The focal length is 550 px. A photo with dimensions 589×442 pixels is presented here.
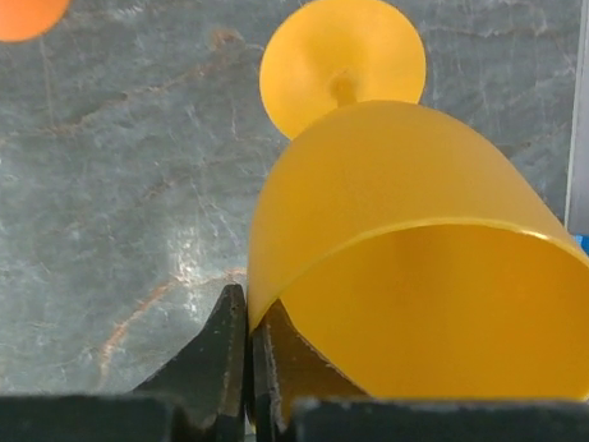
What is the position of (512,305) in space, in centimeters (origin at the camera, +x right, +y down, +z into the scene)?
(5.9, 2.3, 15.4)

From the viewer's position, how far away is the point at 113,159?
33.0 centimetres

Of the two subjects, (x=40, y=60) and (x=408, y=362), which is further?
(x=40, y=60)

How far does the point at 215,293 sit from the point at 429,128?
0.252 m

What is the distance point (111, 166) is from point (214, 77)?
84mm

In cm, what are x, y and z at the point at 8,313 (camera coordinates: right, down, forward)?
(-17.6, 5.7, 32.5)

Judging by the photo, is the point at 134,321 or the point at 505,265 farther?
the point at 134,321

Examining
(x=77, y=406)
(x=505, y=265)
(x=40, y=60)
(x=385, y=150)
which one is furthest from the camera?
(x=40, y=60)

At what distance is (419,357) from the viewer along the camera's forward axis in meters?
0.162

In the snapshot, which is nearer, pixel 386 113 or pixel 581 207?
pixel 386 113

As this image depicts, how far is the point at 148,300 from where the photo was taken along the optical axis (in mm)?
349

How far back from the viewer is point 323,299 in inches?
6.78

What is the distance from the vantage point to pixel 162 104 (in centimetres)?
33.4

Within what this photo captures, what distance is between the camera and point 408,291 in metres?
0.177

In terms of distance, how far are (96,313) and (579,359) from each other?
0.284m

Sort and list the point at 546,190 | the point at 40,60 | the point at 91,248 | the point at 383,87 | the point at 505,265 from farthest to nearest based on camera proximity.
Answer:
the point at 546,190, the point at 91,248, the point at 40,60, the point at 383,87, the point at 505,265

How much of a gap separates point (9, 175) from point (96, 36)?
97mm

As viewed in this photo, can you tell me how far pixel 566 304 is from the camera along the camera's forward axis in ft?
0.453

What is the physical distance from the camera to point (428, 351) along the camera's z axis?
0.163 metres

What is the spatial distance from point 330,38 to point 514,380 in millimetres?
157

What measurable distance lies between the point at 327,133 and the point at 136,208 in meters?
0.224

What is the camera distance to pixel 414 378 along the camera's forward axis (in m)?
0.158

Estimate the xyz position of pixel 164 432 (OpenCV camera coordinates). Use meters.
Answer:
(-0.008, 0.013, 0.034)
